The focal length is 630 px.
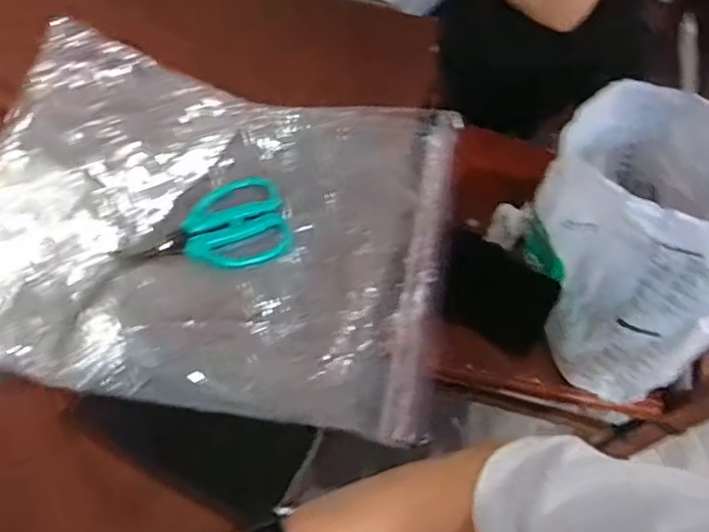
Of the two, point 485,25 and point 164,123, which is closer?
point 164,123

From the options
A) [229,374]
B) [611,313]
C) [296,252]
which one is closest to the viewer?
[229,374]

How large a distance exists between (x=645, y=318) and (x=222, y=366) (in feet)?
1.726

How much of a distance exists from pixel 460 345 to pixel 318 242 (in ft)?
1.400

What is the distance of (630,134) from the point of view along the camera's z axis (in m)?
0.832

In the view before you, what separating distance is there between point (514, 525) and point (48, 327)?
36.1cm

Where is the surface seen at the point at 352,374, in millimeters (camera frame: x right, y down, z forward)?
(-1, 78, 471)

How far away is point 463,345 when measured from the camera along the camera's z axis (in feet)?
2.942

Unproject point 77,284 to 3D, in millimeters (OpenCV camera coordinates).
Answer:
(-218, 13, 508)

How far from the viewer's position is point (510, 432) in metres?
1.224

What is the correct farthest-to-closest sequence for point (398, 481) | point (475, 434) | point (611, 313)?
point (475, 434)
point (611, 313)
point (398, 481)

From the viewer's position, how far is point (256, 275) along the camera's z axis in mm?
520

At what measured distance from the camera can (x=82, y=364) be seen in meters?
0.469

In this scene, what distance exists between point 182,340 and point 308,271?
111 millimetres

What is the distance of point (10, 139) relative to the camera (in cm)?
51.3

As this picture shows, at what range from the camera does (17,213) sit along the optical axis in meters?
0.498

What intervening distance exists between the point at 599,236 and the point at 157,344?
52.8cm

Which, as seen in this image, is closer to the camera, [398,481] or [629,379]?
[398,481]

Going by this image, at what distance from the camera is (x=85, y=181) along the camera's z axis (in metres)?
0.530

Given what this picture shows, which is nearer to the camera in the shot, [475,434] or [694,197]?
[694,197]

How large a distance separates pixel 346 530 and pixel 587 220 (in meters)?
0.526

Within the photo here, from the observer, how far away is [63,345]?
480 mm

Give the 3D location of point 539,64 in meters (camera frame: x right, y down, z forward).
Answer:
(0.323, -0.351, 1.054)
